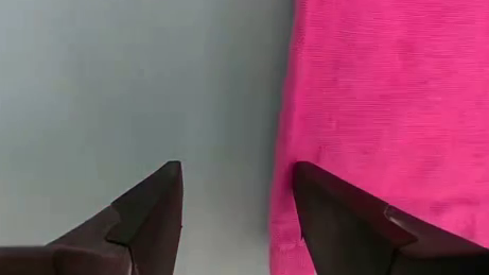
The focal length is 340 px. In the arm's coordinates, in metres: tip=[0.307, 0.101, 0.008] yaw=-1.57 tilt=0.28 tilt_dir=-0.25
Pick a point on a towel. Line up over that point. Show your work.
Towel: pixel (412, 108)
Where the gripper would land: (238, 178)
Gap right in the picture ≈ 0.058 m
Gap up in the picture ≈ 0.022 m
Picture right, in the arm's axes = (cos(yaw), sin(yaw)) = (cos(-1.57), sin(-1.57)) = (0.001, -1.000)
Picture up, in the arm's axes = (-sin(yaw), cos(yaw)) = (1.000, 0.001)
Move = gap right × picture right + gap up × picture up = 0.058 × (0.001, -1.000) + 0.022 × (1.000, 0.001) = (0.022, -0.058) m
New position = tip + move = (0.307, 0.101) + (0.022, -0.058) = (0.329, 0.043) m
Length of the move = √(0.022² + (-0.058)²) = 0.062 m
Lined up to begin with (within 0.02 m)? 0.062 ≥ 0.02, so no
